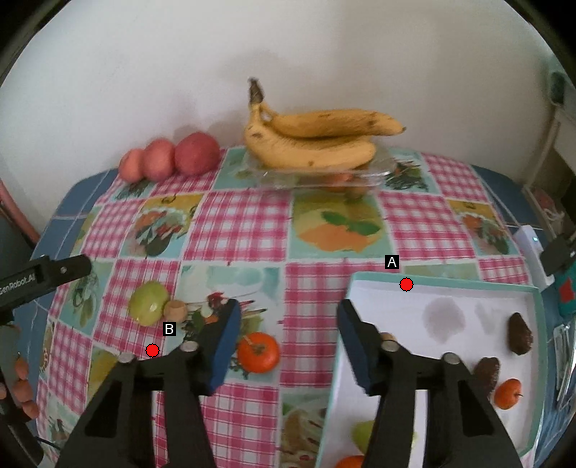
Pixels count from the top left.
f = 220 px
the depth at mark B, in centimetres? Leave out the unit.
18.8
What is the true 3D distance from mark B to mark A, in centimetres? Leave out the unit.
27.5
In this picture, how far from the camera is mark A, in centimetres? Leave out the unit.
19.3
